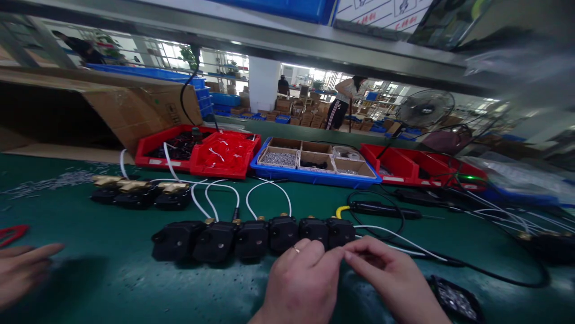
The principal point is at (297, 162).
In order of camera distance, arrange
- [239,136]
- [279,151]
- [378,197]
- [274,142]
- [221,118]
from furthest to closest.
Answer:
[221,118]
[274,142]
[279,151]
[239,136]
[378,197]

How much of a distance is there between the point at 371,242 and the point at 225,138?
0.523 meters

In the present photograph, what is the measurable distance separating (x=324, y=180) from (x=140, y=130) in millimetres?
589

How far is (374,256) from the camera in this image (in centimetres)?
22.6

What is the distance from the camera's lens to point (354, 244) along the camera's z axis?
22.1 centimetres

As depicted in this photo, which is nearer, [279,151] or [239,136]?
[239,136]

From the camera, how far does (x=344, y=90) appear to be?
2020 millimetres

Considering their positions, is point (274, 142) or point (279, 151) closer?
point (279, 151)

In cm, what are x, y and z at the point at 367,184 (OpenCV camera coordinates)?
(24.6, 10.4, 49.7)

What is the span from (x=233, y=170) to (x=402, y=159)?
660mm

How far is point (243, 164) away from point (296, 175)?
16.6cm

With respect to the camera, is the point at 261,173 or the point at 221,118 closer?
the point at 261,173

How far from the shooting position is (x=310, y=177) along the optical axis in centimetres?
46.0

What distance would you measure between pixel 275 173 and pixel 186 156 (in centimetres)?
28.8

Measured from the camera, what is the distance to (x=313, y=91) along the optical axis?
17.059 feet

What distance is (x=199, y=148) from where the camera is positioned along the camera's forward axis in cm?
41.8

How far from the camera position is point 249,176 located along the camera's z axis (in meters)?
0.486

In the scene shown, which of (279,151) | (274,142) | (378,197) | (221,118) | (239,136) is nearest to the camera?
(378,197)

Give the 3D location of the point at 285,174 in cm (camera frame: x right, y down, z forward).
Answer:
(-4.1, 5.5, 45.9)

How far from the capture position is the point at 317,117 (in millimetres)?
2891

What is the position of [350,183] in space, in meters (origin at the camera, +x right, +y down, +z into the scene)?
(0.180, 0.095, 0.480)

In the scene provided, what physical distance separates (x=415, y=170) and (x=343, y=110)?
2378 millimetres

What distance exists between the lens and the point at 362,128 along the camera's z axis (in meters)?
3.680
